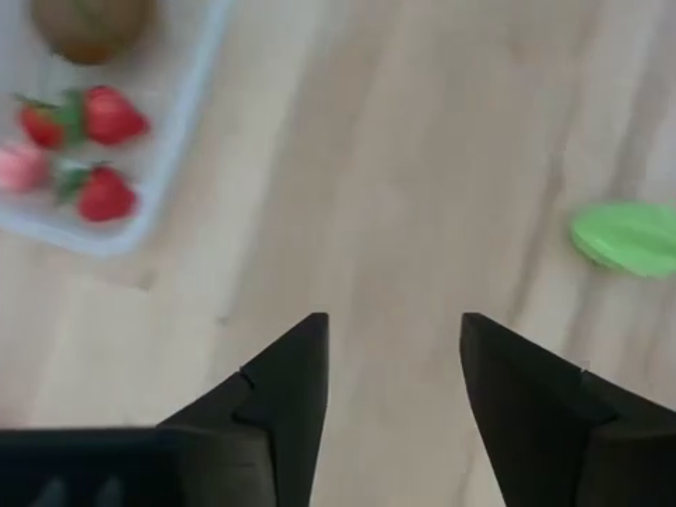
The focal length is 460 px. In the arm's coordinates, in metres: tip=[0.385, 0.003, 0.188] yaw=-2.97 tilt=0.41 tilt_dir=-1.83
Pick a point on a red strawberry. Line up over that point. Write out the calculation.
Red strawberry: pixel (117, 124)
Going straight down, the gripper lands at: (321, 295)
Offset right in the picture ≈ -0.118 m
Offset up in the picture ≈ 0.100 m
Picture right, in the arm's axes = (cos(yaw), sin(yaw)) = (cos(-2.97), sin(-2.97)) = (-0.985, -0.171)
Picture up, in the arm's axes = (-sin(yaw), cos(yaw)) = (0.171, -0.985)
Move = offset right × picture right + offset up × picture up = -0.118 × (-0.985, -0.171) + 0.100 × (0.171, -0.985) = (0.133, -0.078) m
Target = tip + move = (0.385, 0.003) + (0.133, -0.078) = (0.518, -0.075) m
Distance to move = √(0.133² + (-0.078)²) = 0.154 m
Lined up already (within 0.02 m)? 0.154 ≥ 0.02, so no
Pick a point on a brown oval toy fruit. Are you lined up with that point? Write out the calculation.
Brown oval toy fruit: pixel (89, 28)
Going straight down, the gripper lands at: (321, 295)
Offset right in the picture ≈ -0.125 m
Offset up in the picture ≈ 0.142 m
Picture right, in the arm's axes = (cos(yaw), sin(yaw)) = (cos(-2.97), sin(-2.97)) = (-0.985, -0.171)
Picture up, in the arm's axes = (-sin(yaw), cos(yaw)) = (0.171, -0.985)
Move = offset right × picture right + offset up × picture up = -0.125 × (-0.985, -0.171) + 0.142 × (0.171, -0.985) = (0.147, -0.118) m
Target = tip + move = (0.385, 0.003) + (0.147, -0.118) = (0.532, -0.115) m
Distance to move = √(0.147² + (-0.118)²) = 0.189 m
Lined up (within 0.02 m)? 0.189 ≥ 0.02, so no
